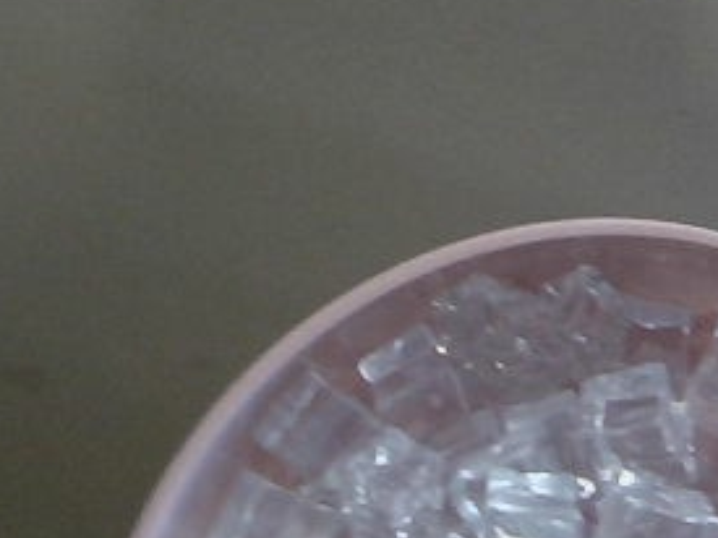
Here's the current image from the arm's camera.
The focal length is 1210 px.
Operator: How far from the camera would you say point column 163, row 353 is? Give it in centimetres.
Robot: 34.6
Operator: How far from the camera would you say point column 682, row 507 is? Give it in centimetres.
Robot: 28.8
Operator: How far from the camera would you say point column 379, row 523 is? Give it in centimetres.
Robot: 29.2
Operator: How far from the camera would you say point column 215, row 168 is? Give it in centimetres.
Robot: 34.3
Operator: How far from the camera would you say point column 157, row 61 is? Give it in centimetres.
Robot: 34.1
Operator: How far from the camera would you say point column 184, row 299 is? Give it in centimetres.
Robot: 34.5
